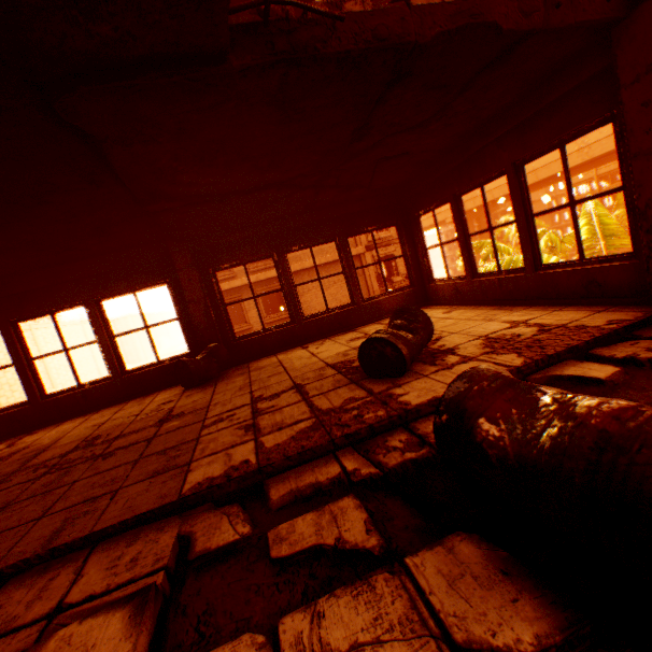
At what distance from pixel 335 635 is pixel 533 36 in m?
4.17

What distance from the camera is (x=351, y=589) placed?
139cm

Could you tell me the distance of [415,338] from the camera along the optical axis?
145 inches

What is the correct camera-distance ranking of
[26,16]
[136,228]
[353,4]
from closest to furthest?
[26,16], [353,4], [136,228]

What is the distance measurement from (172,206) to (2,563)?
3762mm

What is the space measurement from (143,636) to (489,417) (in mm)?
1703

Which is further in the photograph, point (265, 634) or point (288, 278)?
point (288, 278)

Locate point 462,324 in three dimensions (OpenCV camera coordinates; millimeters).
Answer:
(1981, -23, 5006)

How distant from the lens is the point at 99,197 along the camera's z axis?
373cm

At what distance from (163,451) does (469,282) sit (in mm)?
5561

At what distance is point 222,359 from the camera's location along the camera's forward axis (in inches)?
248

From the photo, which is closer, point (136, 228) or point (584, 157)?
point (136, 228)

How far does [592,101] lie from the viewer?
11.8 ft

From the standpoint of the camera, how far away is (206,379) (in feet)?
19.8

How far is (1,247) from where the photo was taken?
4398 mm

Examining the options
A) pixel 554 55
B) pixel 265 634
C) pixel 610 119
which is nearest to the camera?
pixel 265 634

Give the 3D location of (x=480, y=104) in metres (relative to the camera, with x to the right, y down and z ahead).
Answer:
(1.77, -2.54, 3.96)

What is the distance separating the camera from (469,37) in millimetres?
2769

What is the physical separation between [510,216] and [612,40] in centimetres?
6811

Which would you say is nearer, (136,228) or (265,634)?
(265,634)

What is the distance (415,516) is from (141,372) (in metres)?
6.29

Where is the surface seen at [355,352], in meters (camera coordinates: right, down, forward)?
(0.44, 0.40, 5.15)

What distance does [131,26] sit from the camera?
1.79 metres
